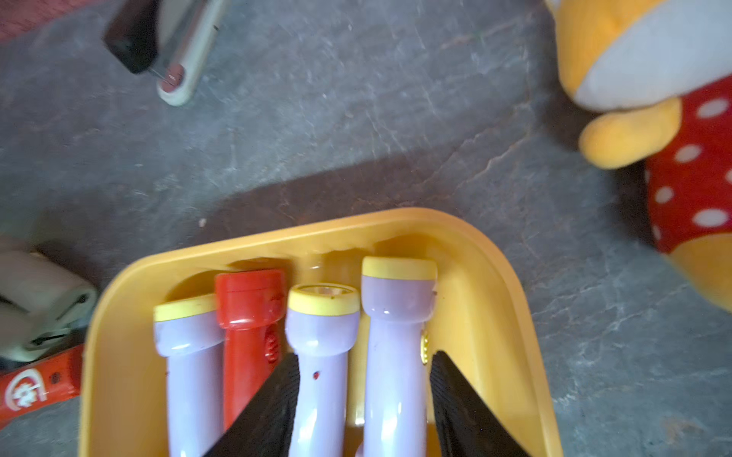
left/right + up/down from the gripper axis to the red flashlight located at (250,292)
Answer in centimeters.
left: 7.2 centimetres; down: 2.1 centimetres

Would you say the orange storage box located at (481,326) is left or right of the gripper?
right

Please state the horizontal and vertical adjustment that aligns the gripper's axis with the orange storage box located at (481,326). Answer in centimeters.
right: 7.6 centimetres; down: 3.9 centimetres

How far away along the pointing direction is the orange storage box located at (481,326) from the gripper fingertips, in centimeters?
approximately 5.7 centimetres

